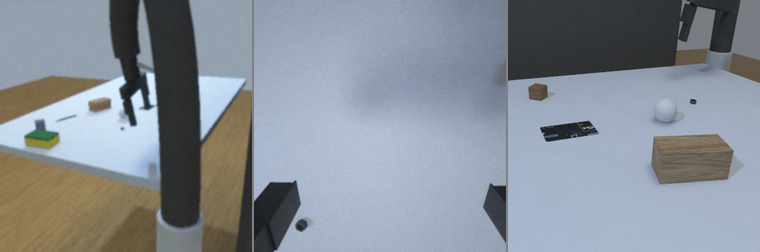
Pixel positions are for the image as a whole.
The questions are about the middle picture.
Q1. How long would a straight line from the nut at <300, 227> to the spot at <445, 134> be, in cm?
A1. Roughly 21.8 centimetres in a straight line.

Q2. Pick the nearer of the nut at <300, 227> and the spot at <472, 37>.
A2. The spot at <472, 37>, by the look of it.

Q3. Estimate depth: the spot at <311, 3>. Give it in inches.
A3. It's 7.2 inches away.

